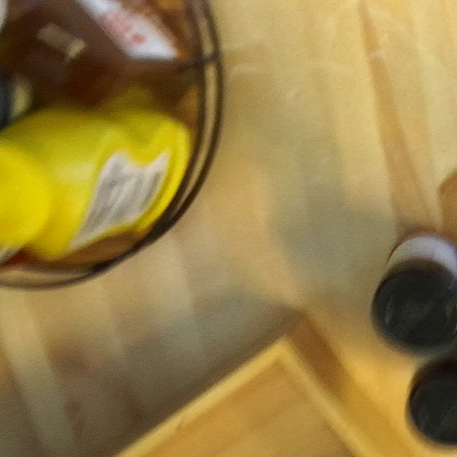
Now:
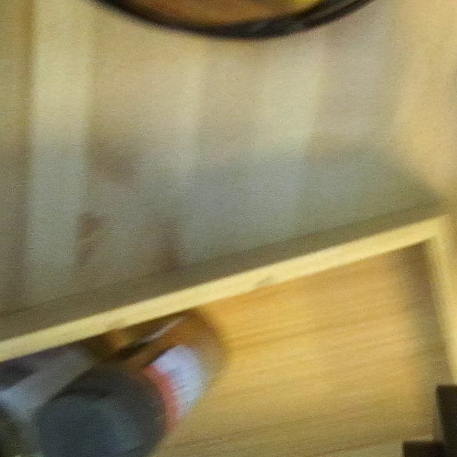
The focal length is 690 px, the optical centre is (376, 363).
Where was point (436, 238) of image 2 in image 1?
[284, 354]
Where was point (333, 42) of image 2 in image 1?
[179, 238]
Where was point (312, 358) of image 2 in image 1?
[258, 448]
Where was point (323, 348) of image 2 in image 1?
[262, 439]
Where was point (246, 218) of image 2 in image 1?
[174, 368]
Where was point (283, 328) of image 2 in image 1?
[229, 434]
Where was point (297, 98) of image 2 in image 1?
[174, 279]
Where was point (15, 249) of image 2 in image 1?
[32, 441]
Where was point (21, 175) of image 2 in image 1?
[17, 392]
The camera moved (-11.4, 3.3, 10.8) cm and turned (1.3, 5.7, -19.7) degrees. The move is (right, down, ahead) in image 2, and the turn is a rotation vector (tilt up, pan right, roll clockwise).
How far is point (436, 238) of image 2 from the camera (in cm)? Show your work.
Same point in image 1: (284, 354)
Lens distortion: small
With the camera's turn undone = (284, 354) rotated by (-1.3, -5.7, 19.7) degrees = (220, 326)
Shift in x = 220 − 436 = -216 px
Pixels from centre = 220 − 376 = -156 px
Depth = (focal length × move right − pixels from centre × move ahead) ÷ shift = (690 × (-11.4) − (-156) × 10.8) ÷ (-216) = (-7866 − (-1684.8)) ÷ (-216) = -6181.2 ÷ (-216) = 28.6 cm
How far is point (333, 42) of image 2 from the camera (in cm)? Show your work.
Same point in image 1: (179, 238)
Lens distortion: small
With the camera's turn undone = (179, 238) rotated by (-1.3, -5.7, 19.7) degrees = (158, 178)
Shift in x = 158 − 333 = -175 px
Pixels from centre = 158 − 376 = -218 px
Depth = (focal length × move right − pixels from centre × move ahead) ÷ shift = (690 × (-11.4) − (-218) × 10.8) ÷ (-175) = (-7866 − (-2354.4)) ÷ (-175) = -5511.6 ÷ (-175) = 31.5 cm
